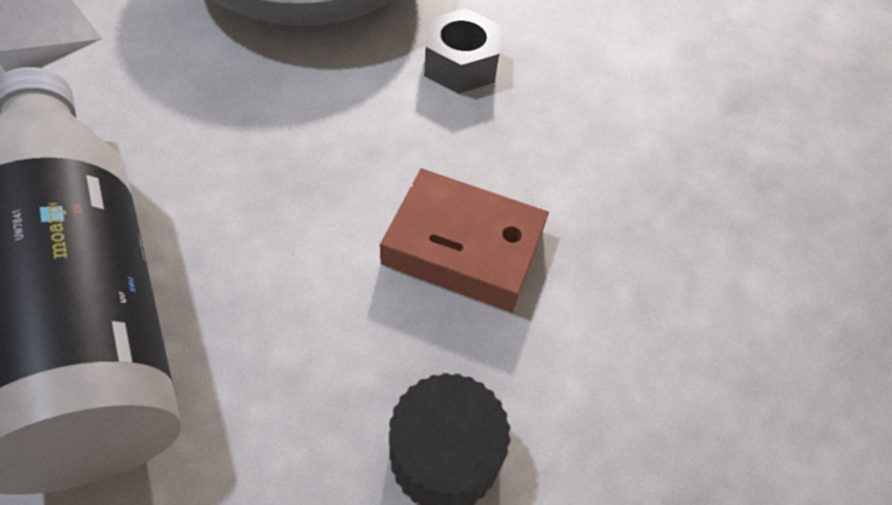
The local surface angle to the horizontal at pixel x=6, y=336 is 12 degrees.
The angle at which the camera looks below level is 57 degrees.
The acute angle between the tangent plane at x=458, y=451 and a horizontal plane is 0 degrees.
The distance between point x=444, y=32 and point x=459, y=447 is 22.6 cm.
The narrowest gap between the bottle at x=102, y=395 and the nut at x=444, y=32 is 15.5 cm.
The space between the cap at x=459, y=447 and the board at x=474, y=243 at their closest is 4.6 cm.
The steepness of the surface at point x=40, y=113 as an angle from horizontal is 34 degrees.
